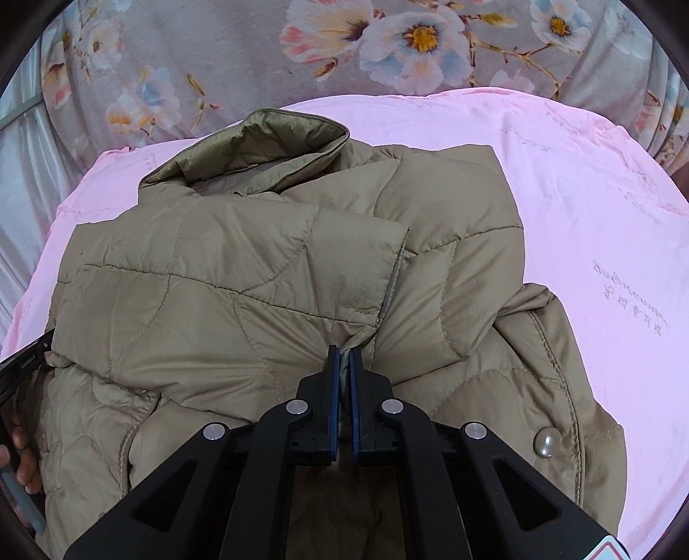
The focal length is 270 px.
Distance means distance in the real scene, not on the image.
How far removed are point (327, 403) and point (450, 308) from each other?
65mm

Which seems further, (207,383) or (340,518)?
(207,383)

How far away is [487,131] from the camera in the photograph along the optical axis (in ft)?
0.985

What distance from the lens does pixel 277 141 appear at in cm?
22.3

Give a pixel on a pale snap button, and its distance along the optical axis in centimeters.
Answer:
(544, 440), 7.7 centimeters

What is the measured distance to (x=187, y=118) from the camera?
1.462ft

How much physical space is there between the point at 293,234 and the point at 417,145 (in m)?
0.232

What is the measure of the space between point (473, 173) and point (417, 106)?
0.337m

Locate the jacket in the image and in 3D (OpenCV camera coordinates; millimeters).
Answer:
[215, 302], at (-66, 6, 125)

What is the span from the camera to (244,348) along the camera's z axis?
119mm

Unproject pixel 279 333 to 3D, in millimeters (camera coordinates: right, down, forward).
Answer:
(-31, 20, 121)

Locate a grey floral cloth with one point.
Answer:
(215,56)

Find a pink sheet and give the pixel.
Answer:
(581, 194)

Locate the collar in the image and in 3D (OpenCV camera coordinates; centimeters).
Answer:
(259,147), at (-8.7, -14.2, 23.0)

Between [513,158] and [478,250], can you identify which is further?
[513,158]

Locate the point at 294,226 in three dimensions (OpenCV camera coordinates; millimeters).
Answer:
(-26, -32, 133)

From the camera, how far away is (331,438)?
0.063 meters

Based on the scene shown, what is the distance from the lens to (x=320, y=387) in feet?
0.280

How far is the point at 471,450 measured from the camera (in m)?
0.053

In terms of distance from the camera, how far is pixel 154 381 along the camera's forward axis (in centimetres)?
10.7

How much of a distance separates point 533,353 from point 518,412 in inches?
1.14

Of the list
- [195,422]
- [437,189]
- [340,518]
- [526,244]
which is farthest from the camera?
[526,244]
